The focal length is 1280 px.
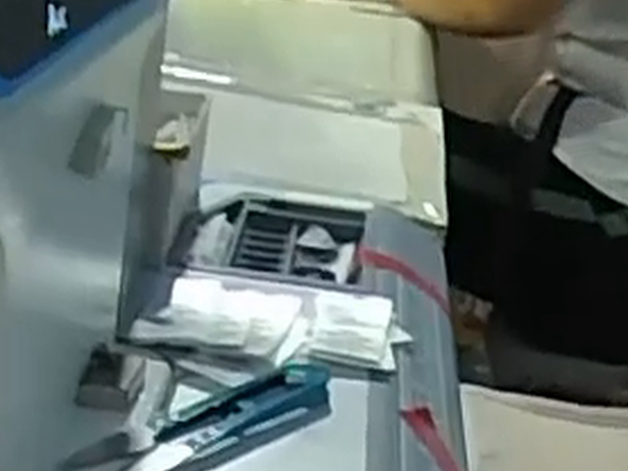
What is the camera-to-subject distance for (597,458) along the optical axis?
1.046 m

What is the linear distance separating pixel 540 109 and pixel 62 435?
41.04 inches

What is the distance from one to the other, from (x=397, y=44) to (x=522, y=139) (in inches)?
9.25

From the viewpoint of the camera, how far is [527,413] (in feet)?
3.619

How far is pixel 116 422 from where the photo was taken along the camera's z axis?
45.0cm

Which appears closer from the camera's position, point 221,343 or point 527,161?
point 221,343

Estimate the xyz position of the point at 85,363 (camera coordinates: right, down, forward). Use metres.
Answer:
(-0.085, 0.047, 0.472)

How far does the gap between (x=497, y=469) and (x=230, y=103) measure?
354mm

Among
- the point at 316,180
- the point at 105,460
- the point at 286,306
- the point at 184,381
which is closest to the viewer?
the point at 105,460

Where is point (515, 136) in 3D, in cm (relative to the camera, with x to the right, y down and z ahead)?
(22.4, -10.9, 142.6)

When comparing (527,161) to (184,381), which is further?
(527,161)

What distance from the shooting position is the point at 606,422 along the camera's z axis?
1114mm

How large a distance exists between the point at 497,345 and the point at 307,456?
0.926m

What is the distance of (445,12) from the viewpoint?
1358mm

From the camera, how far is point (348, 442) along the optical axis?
471 millimetres

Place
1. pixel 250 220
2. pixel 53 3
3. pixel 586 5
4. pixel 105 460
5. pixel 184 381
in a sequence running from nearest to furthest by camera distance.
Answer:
1. pixel 53 3
2. pixel 105 460
3. pixel 184 381
4. pixel 250 220
5. pixel 586 5

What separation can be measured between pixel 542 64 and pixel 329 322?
0.868 metres

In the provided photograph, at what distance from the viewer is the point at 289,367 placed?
0.500 m

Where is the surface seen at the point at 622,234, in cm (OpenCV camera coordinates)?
(31.5, -0.1, 131.4)

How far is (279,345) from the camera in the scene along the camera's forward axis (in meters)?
0.519

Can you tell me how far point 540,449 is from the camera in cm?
103.8

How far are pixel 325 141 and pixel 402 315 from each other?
0.901ft

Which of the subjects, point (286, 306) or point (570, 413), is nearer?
point (286, 306)
